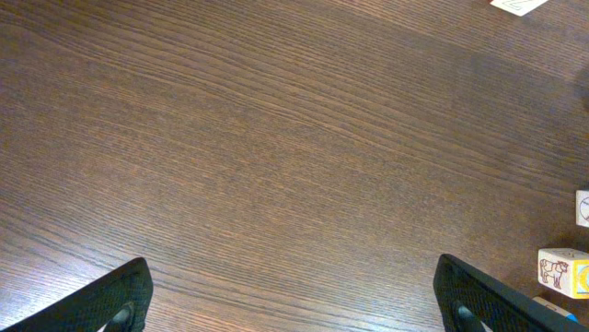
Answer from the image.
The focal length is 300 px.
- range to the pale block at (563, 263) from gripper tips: 10.2 in
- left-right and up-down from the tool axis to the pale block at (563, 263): right: 8.4 in, down: 4.0 in
